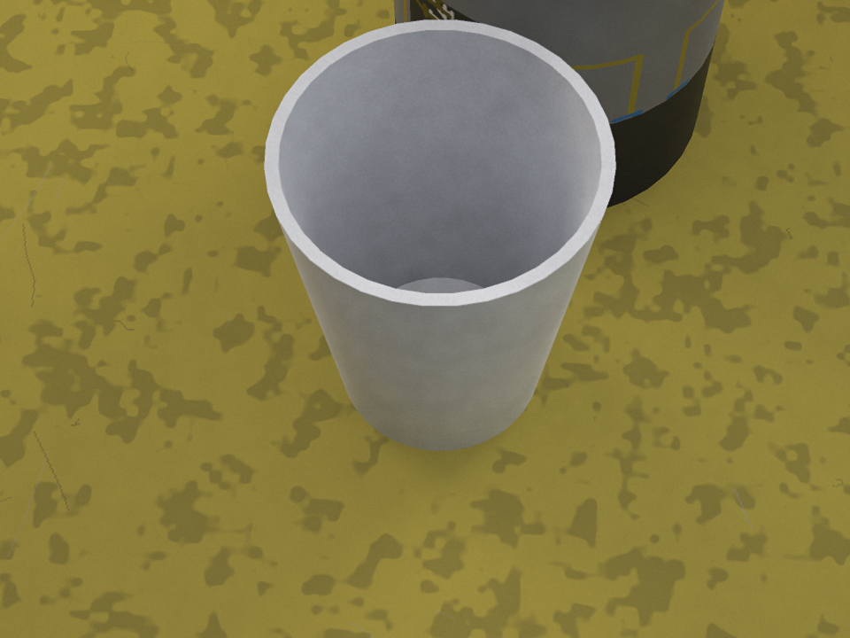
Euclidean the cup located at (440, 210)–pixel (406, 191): 0.012 metres.
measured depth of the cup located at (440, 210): 0.399 metres.
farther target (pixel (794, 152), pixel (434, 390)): Pixel (794, 152).
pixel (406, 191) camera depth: 0.392 metres.
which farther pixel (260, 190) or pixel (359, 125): Pixel (260, 190).
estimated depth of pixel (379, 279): 0.412 metres.
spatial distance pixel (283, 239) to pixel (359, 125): 0.074 metres.
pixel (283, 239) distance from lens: 0.433 metres.
